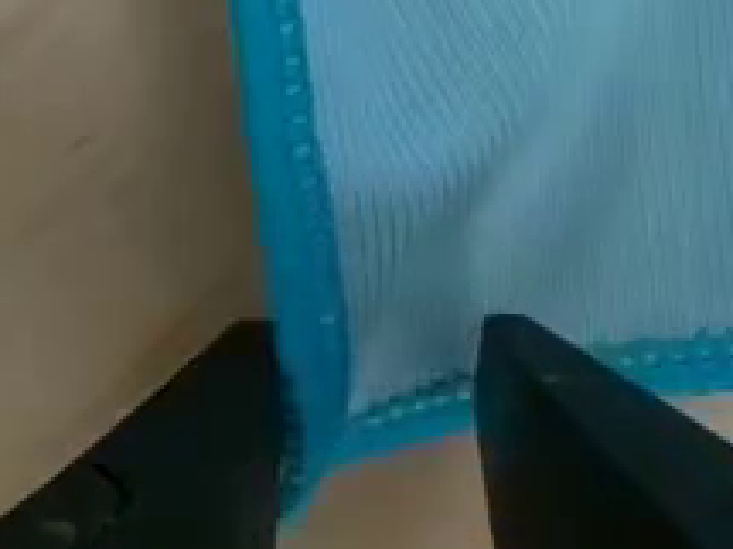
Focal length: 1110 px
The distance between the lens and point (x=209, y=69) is 11 centimetres.
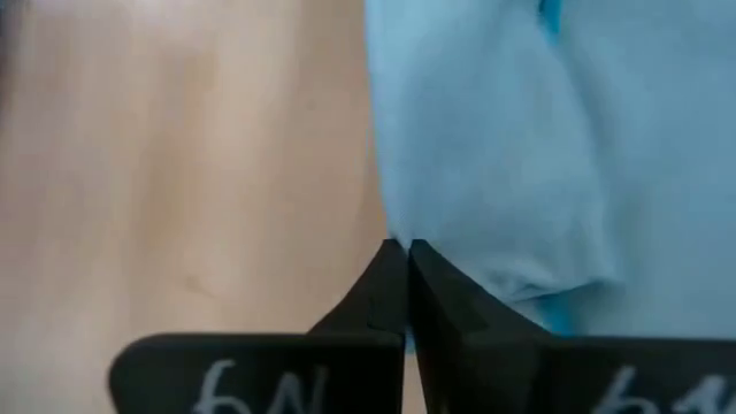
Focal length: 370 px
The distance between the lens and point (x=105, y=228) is 22 centimetres.
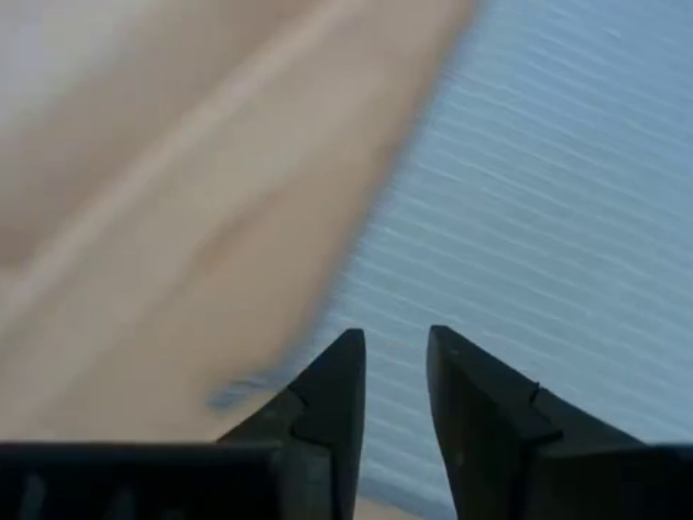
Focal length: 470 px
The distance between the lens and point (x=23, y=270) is 17 centimetres.
